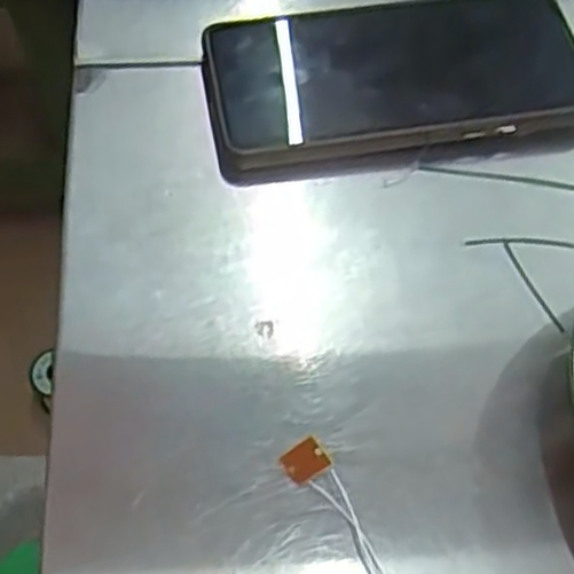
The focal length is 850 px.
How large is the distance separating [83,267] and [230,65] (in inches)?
4.45

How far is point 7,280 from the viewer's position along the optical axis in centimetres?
120.8

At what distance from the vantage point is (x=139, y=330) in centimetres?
31.6

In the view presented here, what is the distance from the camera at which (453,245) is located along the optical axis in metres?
0.341

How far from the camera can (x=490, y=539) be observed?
0.940ft

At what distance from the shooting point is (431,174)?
36.1 cm

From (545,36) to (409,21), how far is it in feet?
0.200

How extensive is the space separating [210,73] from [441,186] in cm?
11.1

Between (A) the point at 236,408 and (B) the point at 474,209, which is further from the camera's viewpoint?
(B) the point at 474,209

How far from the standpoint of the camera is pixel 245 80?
0.366 meters

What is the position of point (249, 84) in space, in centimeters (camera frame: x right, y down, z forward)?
(-1.6, -8.6, 36.4)

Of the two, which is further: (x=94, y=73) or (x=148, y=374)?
(x=94, y=73)

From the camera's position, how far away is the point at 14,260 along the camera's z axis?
1.223m

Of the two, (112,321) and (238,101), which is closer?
(112,321)

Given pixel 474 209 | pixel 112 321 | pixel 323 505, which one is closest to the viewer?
pixel 323 505

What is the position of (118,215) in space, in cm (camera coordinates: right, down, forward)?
(-6.8, -2.8, 34.4)

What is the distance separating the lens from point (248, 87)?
1.194ft

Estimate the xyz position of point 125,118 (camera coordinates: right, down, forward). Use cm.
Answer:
(-6.9, -7.2, 36.8)

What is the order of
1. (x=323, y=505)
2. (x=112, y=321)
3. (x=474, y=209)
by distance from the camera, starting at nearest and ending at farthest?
(x=323, y=505)
(x=112, y=321)
(x=474, y=209)

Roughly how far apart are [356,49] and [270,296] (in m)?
0.132

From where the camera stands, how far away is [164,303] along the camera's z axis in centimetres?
32.2

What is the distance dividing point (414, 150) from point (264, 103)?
0.067 m

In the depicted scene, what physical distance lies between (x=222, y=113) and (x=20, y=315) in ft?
3.071
